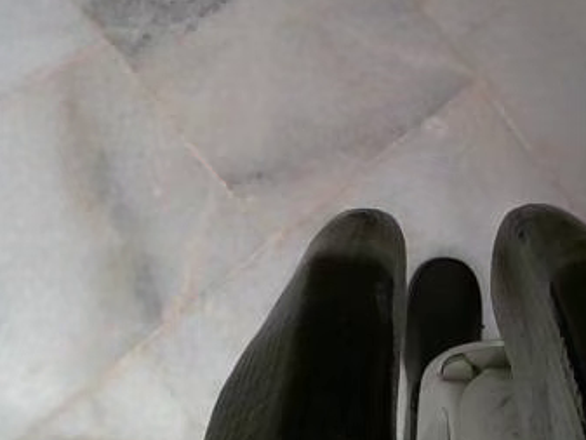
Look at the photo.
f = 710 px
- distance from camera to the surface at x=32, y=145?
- 27.4 inches
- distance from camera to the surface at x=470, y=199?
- 25.2 inches
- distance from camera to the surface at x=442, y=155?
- 25.3 inches
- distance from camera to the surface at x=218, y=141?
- 26.5 inches
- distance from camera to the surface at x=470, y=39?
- 25.2 inches
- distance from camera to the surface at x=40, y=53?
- 27.4 inches
